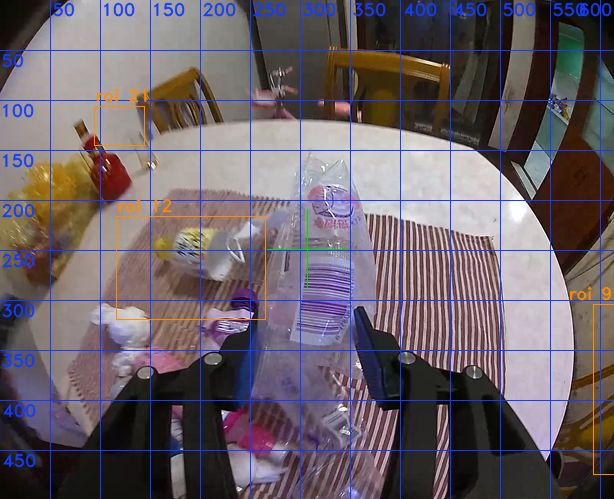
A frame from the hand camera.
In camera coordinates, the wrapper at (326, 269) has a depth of twelve centimetres.
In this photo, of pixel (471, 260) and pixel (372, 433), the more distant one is pixel (471, 260).
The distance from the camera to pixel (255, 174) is forty-two centimetres.
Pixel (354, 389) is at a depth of twenty centimetres.
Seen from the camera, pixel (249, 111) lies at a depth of one hundred forty-four centimetres.
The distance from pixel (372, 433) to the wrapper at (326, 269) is nineteen centimetres.
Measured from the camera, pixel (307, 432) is seventeen centimetres away.
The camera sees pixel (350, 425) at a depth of eighteen centimetres.
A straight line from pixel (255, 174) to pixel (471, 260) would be forty centimetres long.
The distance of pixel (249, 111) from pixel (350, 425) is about one hundred seventy-nine centimetres.
